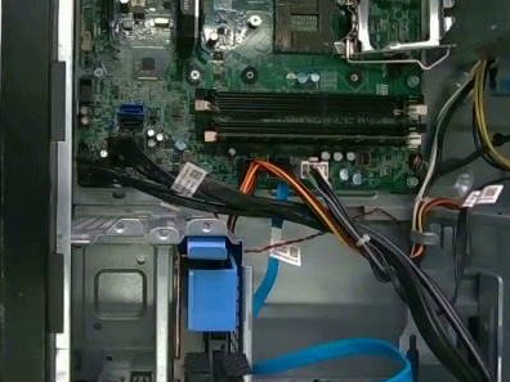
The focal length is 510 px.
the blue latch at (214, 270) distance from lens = 218 millimeters
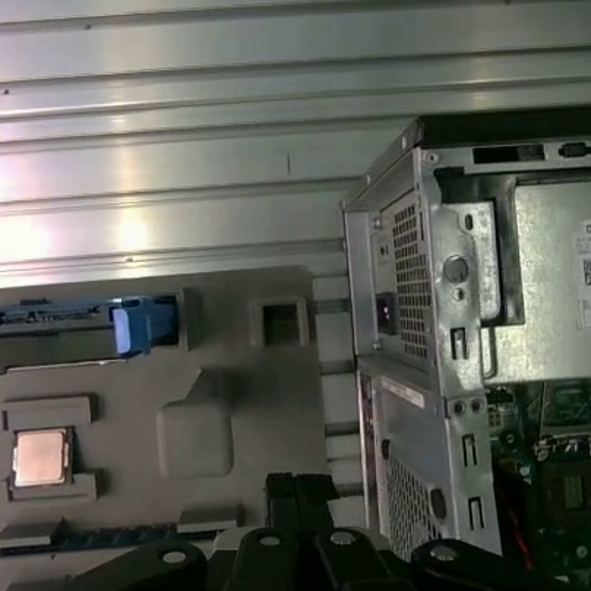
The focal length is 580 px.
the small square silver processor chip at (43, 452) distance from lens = 355 millimeters
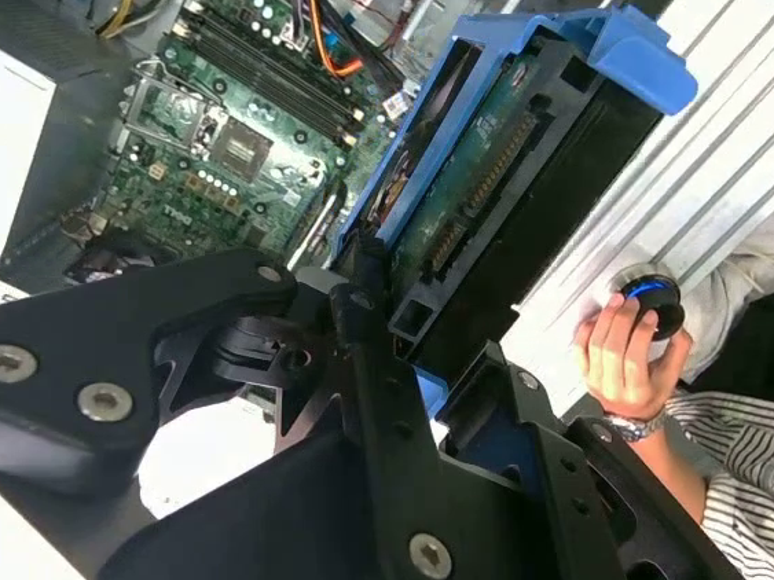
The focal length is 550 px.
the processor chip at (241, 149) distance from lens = 463 millimeters
